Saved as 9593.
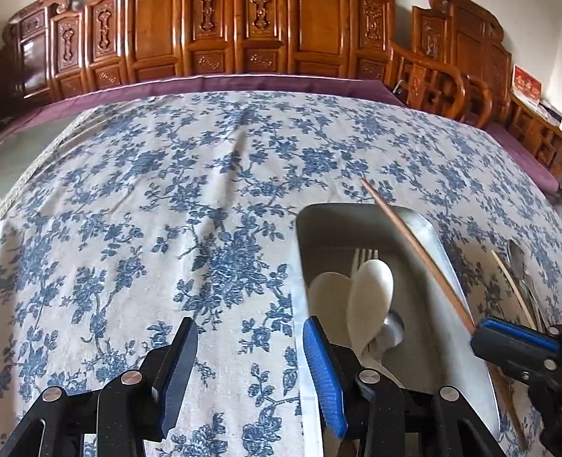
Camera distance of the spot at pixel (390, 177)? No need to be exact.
Looks like 35 cm.
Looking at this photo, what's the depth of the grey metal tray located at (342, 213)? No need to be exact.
Maybe 22 cm.
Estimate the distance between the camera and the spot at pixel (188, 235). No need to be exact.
It's roughly 25 cm from the lens.
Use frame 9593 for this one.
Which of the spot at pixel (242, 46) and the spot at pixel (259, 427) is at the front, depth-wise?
The spot at pixel (259, 427), it seems.
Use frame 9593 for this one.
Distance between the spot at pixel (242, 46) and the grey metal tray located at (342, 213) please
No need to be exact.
Around 108 cm, point to point.
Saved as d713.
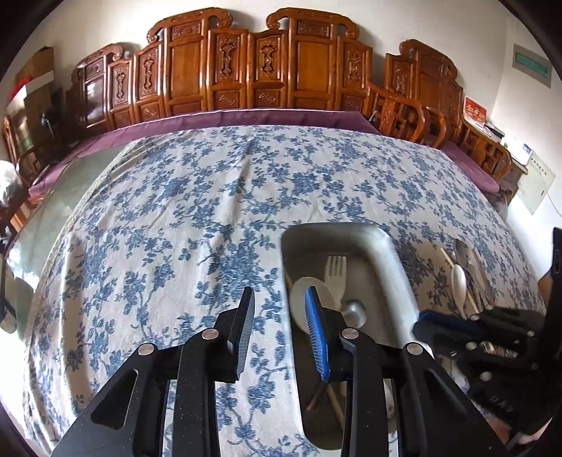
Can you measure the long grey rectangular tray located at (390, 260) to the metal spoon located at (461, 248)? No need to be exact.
roughly 19 cm
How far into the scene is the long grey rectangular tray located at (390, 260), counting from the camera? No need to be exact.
About 21 cm from the camera.
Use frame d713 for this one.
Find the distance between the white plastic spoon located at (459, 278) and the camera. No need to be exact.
Somewhere near 23 cm.
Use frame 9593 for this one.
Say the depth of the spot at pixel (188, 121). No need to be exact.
The depth is 43 cm.
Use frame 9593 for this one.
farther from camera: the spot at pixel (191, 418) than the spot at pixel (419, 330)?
No.
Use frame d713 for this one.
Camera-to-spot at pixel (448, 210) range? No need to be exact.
35 cm from the camera.
